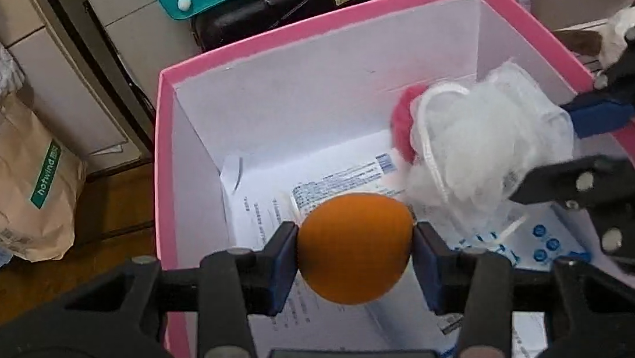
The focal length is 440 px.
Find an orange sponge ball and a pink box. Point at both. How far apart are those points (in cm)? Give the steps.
Orange sponge ball: pixel (355, 239), depth ≈ 13.5 cm
Pink box: pixel (319, 84), depth ≈ 27.0 cm
Difference in the image plane ≈ 6.6 cm
Depth difference = 27.0 − 13.5 = 13.5 cm
Total distance = √(difference in the image plane² + depth difference²) = √(6.6² + 13.5²) = 15.0 cm
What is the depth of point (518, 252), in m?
0.225
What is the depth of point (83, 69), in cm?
100.4
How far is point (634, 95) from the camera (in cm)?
14.3
